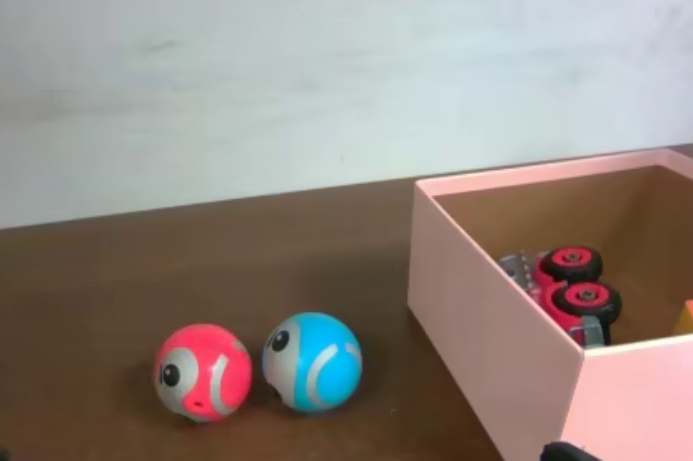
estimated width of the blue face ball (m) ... 0.054
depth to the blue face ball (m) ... 0.301
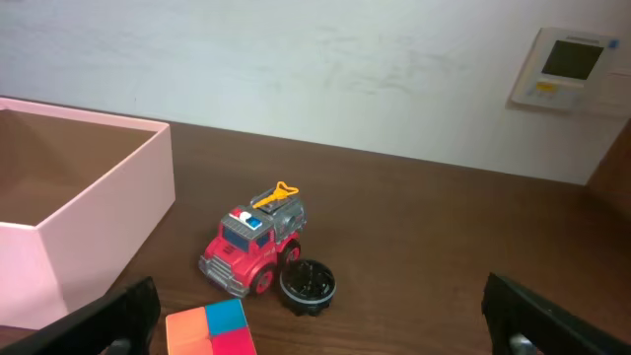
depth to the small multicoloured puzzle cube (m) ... 0.206
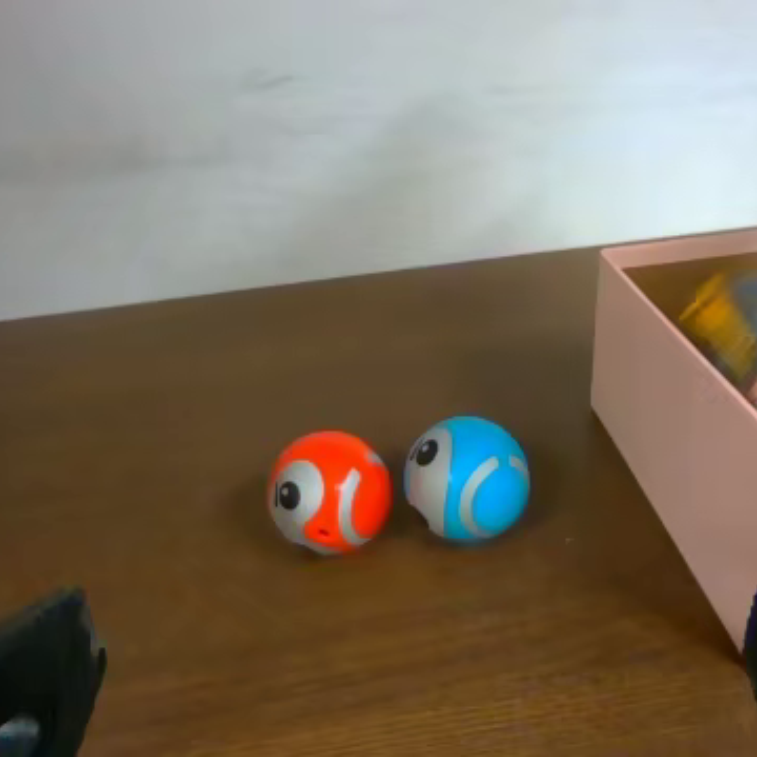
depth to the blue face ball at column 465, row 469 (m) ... 0.302
